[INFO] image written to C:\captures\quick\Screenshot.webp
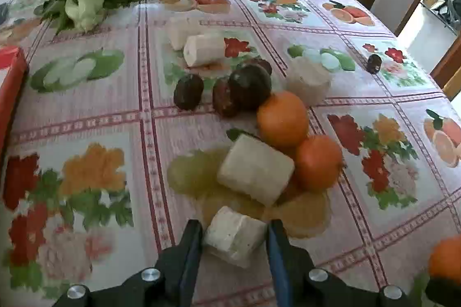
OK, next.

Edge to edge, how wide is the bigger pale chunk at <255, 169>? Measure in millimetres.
36mm
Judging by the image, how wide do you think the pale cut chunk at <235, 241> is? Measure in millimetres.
24mm
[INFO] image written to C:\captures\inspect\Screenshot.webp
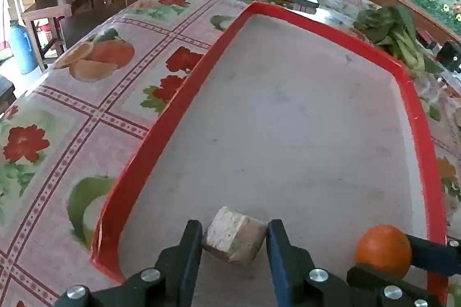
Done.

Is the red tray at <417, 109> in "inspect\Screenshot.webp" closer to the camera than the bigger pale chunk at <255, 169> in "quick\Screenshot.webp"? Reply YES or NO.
NO
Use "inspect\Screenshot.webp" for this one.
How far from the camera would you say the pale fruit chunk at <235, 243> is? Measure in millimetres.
104mm
